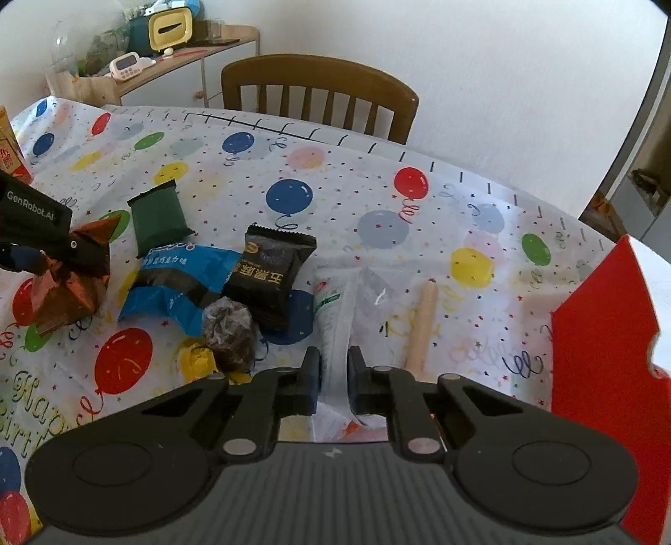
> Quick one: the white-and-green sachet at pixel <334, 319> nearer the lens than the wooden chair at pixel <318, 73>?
Yes.
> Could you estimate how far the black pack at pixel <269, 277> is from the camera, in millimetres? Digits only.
197
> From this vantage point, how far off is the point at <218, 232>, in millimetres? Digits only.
252
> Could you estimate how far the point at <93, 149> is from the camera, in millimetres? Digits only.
337
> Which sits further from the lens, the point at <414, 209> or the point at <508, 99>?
point at <508, 99>
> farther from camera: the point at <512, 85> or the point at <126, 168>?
point at <512, 85>
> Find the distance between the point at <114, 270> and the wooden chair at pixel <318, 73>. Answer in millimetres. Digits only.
585
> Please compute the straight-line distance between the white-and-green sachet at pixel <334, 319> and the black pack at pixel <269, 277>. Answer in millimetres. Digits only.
68
